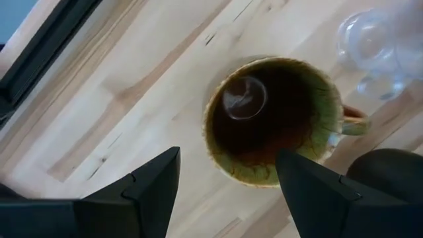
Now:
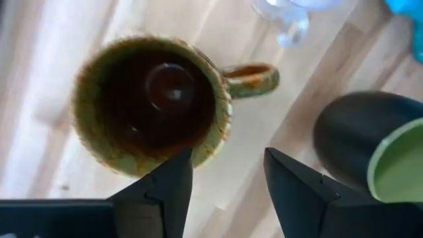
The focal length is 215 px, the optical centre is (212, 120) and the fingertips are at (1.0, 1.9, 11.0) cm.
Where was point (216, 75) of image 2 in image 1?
[339, 110]
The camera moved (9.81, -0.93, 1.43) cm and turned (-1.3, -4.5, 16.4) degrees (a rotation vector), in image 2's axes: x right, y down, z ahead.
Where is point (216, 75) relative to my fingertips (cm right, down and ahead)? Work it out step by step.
Same point in image 1: (339, 110)
Lens distortion: small
With the camera's turn undone = (339, 110) rotated by (1.3, 4.5, -16.4) degrees = (354, 65)
Disparity in x = 354 - 216 = 138 px
Pixels from centre = 354 - 212 = 142 px
Depth = (focal length * move right - pixels from centre * move ahead) / disparity = (215 * 9.81 - 142 * 1.43) / 138 = (2109.15 - 203.06) / 138 = 1906.09 / 138 = 13.8 cm
Right of the camera = (x - centre x) * depth / focal length = (216 - 212) * 13.8 / 215 = 0.3 cm
Down from the camera = (y - centre y) * depth / focal length = (75 - 120) * 13.8 / 215 = -2.9 cm
Offset = (right, down, depth) - fingertips = (0.3, -2.9, 13.8) - (1.0, 1.9, 11.0) = (-0.7, -4.8, 2.8) cm
Is that point where the fingertips would close? no
